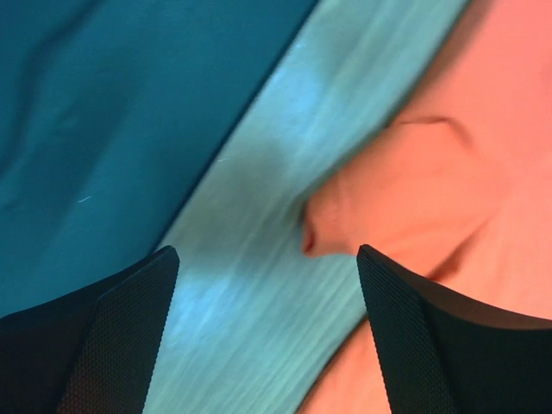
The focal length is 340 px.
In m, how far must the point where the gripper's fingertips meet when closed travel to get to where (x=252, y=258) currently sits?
0.026

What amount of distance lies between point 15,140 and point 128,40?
6.2 cm

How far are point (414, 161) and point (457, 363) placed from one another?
0.395 ft

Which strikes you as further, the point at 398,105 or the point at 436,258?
the point at 436,258

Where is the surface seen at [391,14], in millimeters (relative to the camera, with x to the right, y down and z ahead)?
(52, -89, 154)

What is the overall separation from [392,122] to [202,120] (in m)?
0.090

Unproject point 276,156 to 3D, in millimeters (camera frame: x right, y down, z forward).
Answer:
(-1, -25, 162)

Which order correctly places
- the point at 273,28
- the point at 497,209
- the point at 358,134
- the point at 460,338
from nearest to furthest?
1. the point at 460,338
2. the point at 273,28
3. the point at 358,134
4. the point at 497,209

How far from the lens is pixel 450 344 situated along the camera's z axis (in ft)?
0.227

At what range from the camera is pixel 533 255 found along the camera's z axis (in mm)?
205

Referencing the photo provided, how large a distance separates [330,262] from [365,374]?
0.079m

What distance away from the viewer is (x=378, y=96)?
0.163m

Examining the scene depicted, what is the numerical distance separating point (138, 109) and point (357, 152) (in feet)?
0.338

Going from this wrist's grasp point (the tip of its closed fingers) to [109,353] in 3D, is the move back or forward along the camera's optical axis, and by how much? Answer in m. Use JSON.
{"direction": "back", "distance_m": 0.057}

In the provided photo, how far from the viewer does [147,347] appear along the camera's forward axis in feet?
0.382

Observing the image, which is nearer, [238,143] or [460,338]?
[460,338]

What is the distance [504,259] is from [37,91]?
253 millimetres

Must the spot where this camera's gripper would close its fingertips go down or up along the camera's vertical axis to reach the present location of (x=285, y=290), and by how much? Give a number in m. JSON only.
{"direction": "down", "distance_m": 0.024}

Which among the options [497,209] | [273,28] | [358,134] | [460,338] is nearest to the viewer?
[460,338]

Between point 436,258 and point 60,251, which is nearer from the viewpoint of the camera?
point 60,251

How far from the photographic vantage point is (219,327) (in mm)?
180

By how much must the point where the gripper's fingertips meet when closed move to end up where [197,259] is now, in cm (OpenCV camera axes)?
(-3.5, 0.5, 1.9)

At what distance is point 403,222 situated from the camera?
7.09 inches

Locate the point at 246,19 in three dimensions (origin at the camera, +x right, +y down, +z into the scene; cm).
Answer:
(-1.3, -8.0, 14.3)

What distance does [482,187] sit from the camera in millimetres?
186

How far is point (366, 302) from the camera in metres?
0.139

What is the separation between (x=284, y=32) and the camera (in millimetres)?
147
